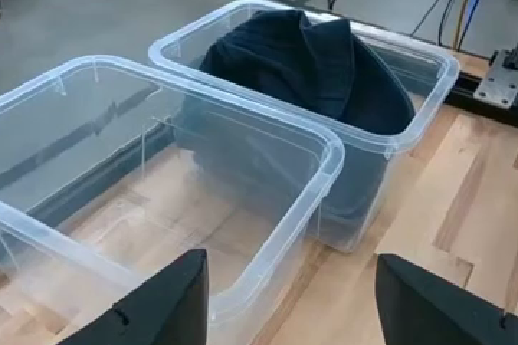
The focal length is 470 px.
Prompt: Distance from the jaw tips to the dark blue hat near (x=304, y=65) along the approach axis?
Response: 0.382 meters

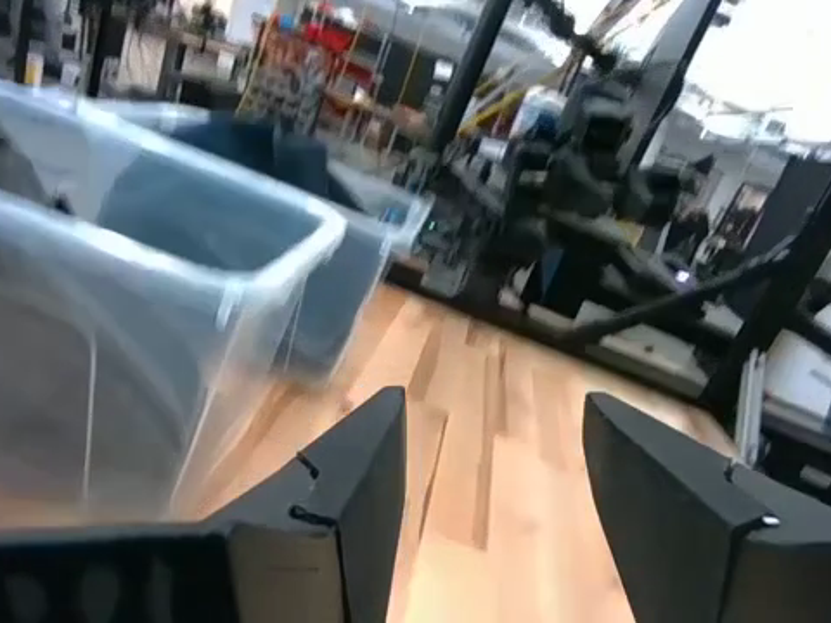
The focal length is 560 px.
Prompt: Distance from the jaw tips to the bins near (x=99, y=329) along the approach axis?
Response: 0.111 meters

